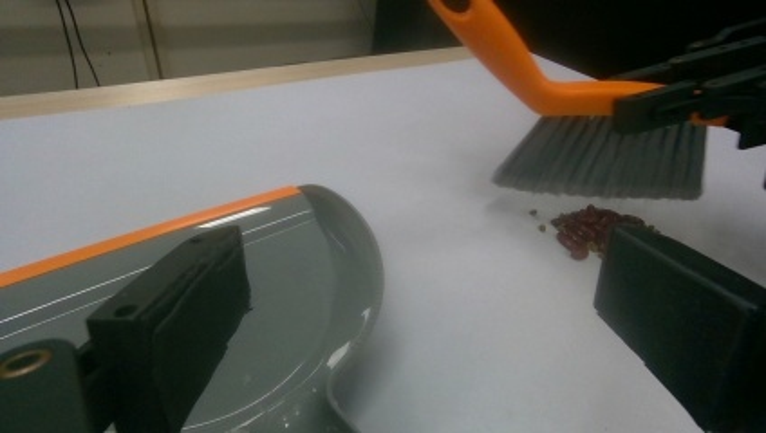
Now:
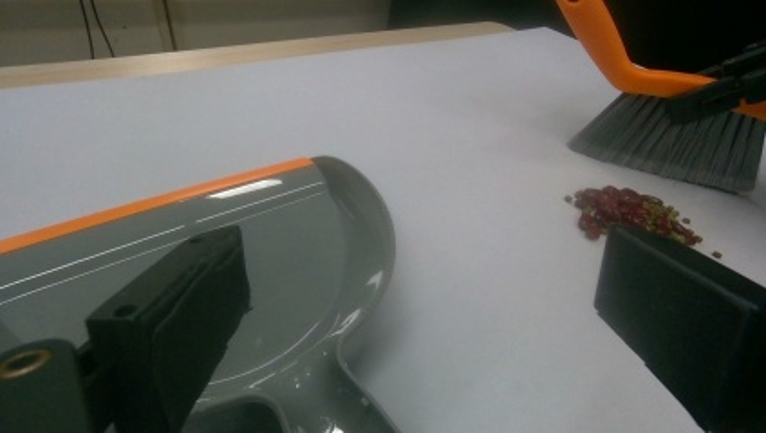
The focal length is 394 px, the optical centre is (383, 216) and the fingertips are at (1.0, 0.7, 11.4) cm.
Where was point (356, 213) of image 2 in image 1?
[344, 241]
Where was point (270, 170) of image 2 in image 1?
[258, 199]
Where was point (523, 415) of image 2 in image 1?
out of view
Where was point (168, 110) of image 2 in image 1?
[155, 141]
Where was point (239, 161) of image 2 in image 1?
[227, 190]
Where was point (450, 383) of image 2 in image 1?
[442, 413]
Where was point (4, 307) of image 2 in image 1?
[7, 340]
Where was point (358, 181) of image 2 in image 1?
[344, 208]
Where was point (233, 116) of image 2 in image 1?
[221, 145]
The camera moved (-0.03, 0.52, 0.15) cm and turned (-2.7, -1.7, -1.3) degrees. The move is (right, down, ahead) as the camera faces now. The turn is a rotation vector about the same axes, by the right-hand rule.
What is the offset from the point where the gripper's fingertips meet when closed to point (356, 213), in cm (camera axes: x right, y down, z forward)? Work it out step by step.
In image 1: (344, 241)
Lens distortion: small, but the shift is too small to rely on once the turn is undone
Depth: about 23.2 cm
Right of the camera = (x - centre x) * depth / focal length = (356 - 383) * 23.2 / 394 = -1.6 cm
Down from the camera = (y - centre y) * depth / focal length = (213 - 216) * 23.2 / 394 = -0.2 cm
From the fingertips = (right, down, depth) - fingertips = (-1.6, -0.2, 23.2) - (1.0, 0.7, 11.4) = (-2.6, -0.9, 11.8) cm
Between the fingers? no
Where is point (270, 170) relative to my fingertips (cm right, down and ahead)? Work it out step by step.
In image 1: (258, 199)
Lens distortion: small
Without the rotation = (258, 199) rotated by (2.7, 1.7, 1.3) degrees = (271, 178)
Disparity in y = 178 - 170 = 8 px, too small to triangulate
Depth: about 25.4 cm
Right of the camera = (x - centre x) * depth / focal length = (270 - 383) * 25.4 / 394 = -7.3 cm
Down from the camera = (y - centre y) * depth / focal length = (170 - 216) * 25.4 / 394 = -3.0 cm
From the fingertips = (right, down, depth) - fingertips = (-7.3, -3.0, 25.4) - (1.0, 0.7, 11.4) = (-8.3, -3.7, 14.0) cm
Between the fingers? no
